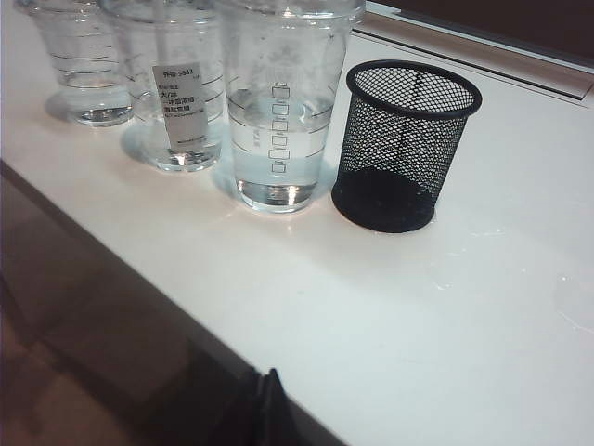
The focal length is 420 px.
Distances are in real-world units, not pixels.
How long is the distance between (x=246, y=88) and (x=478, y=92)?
152 mm

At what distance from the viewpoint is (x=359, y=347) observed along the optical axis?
0.776ft

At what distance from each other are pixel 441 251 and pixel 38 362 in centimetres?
99.3

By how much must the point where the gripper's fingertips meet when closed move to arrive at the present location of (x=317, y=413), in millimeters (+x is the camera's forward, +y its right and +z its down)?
(110, 16, 56)

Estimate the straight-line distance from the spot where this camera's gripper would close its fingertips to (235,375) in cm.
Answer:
15.4

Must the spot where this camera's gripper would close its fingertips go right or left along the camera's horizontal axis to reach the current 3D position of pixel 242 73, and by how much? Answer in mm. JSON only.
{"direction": "left", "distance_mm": 27}

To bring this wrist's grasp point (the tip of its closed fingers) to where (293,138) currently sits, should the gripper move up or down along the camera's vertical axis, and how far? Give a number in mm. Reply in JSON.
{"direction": "up", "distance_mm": 92}

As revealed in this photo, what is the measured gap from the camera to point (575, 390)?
0.226m

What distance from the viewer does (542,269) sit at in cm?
29.8

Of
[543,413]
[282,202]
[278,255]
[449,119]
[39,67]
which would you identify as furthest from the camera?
[39,67]

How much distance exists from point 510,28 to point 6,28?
76.4 cm

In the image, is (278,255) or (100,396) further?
(100,396)

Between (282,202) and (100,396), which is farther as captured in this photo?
(100,396)

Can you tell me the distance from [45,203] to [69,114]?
0.128 m

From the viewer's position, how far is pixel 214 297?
0.255 m

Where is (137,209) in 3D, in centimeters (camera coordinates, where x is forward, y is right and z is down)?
(31.3, -12.2, -0.9)

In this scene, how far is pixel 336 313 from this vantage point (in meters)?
0.253

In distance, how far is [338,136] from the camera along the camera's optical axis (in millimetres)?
426

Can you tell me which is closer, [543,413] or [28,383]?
[543,413]

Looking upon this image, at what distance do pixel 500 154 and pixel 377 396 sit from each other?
30.5 centimetres

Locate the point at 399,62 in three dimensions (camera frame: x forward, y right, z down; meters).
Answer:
(0.302, 0.069, -0.113)

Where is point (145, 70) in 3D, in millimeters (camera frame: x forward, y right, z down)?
(296, -110, -106)

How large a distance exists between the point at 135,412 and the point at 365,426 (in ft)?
2.712

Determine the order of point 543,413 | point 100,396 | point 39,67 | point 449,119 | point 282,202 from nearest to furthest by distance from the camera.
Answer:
point 543,413 < point 449,119 < point 282,202 < point 39,67 < point 100,396

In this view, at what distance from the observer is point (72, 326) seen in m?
1.026

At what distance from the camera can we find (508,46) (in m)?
0.711

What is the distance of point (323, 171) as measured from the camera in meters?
0.373
